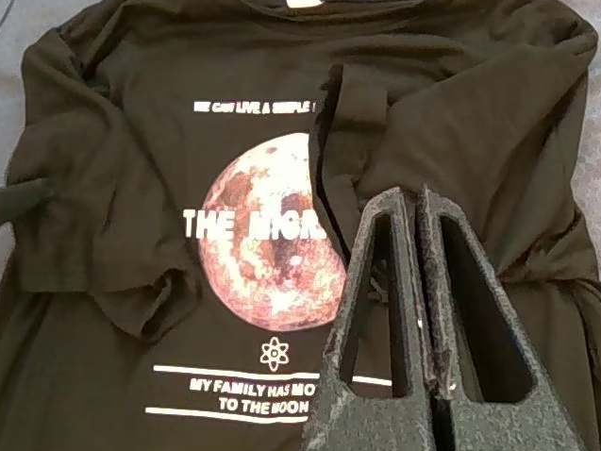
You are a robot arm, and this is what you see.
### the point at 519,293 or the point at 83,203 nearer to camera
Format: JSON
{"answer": "point at 519,293"}

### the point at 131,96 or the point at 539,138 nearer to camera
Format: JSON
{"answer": "point at 539,138"}

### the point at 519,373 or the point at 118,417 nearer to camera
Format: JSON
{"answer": "point at 519,373"}

